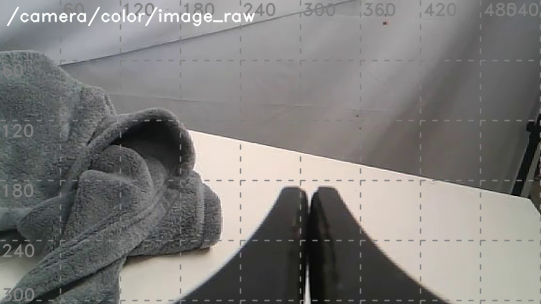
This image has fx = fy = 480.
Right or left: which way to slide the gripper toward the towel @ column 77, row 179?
left
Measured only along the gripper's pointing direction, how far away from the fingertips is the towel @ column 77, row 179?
about 297 millimetres
